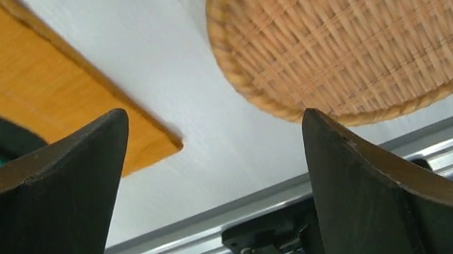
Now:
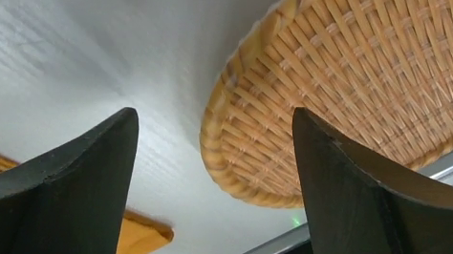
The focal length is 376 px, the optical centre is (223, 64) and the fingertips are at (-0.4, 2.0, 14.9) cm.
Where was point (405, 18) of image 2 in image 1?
out of view
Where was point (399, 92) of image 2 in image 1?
[408, 8]
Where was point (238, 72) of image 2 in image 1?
out of view
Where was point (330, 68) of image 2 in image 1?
out of view
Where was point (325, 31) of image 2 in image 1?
out of view
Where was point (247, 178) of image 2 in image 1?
[251, 73]
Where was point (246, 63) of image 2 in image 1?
out of view
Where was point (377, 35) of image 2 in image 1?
out of view
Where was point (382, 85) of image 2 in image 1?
out of view
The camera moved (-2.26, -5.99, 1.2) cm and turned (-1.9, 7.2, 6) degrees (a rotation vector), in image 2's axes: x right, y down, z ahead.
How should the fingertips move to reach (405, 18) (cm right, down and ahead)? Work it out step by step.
Same point in image 1: out of view, so can't triangulate
Estimated depth ≈ 15.5 cm
Right of the camera = (x − centre x) × depth ÷ focal length = (405 − 223) × 15.5 ÷ 376 = 7.5 cm
Down from the camera = (y − centre y) × depth ÷ focal length = (18 − 64) × 15.5 ÷ 376 = -1.9 cm
From the fingertips = (right, down, depth) − fingertips = (7.5, -1.9, 15.5) − (-0.4, 2.0, 14.9) = (7.9, -3.9, 0.6) cm
Would the fingertips close on that exact spot? no
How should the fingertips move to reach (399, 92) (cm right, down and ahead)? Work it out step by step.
Same point in image 1: (408, 8)
Lens distortion: small
With the camera's turn undone = (408, 8) rotated by (1.9, -7.2, -6) degrees = (346, -17)
Shift in y = -17 − 92 = -109 px
Pixels from centre = -17 − 64 = -81 px
Depth = (focal length × move down − pixels from centre × move ahead) ÷ shift = (376 × (-5.99) − (-81) × 1.2) ÷ (-109) = (-2252.24 − (-97.2)) ÷ (-109) = -2155.04 ÷ (-109) = 19.8 cm
Right of the camera = (x − centre x) × depth ÷ focal length = (399 − 223) × 19.8 ÷ 376 = 9.3 cm
Down from the camera = (y − centre y) × depth ÷ focal length = (92 − 64) × 19.8 ÷ 376 = 1.5 cm
From the fingertips = (right, down, depth) − fingertips = (9.3, 1.5, 19.8) − (-0.4, 2.0, 14.9) = (9.7, -0.5, 4.9) cm
Would the fingertips close on that exact spot? no
